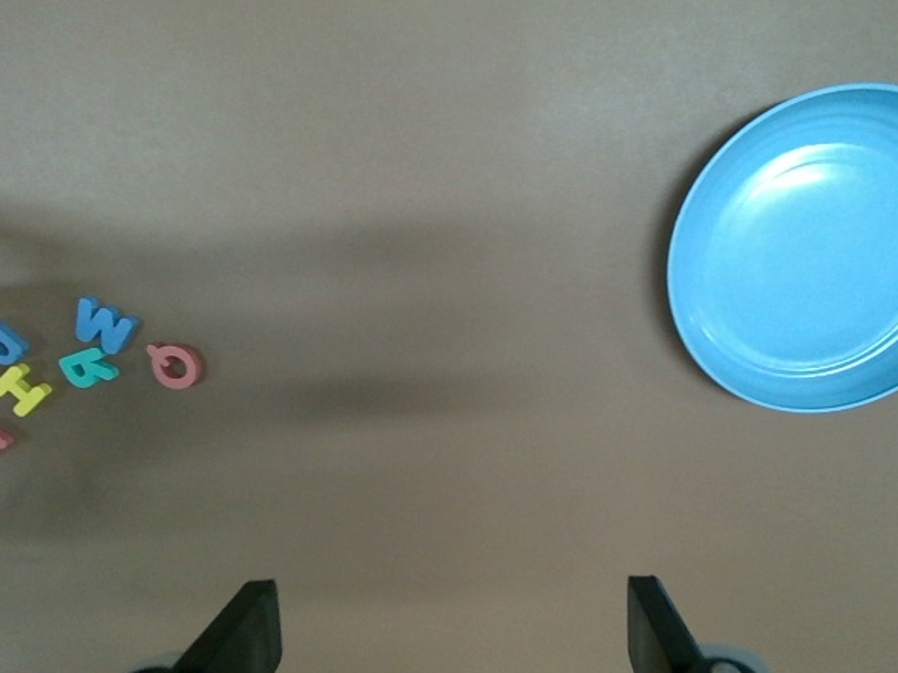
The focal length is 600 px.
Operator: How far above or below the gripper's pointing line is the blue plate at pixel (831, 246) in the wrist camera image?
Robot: Up: 11.3 cm.
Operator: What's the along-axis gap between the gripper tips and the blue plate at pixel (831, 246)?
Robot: 22.3 cm.
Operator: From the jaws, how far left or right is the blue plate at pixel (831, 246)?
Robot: Right: 22.8 cm.
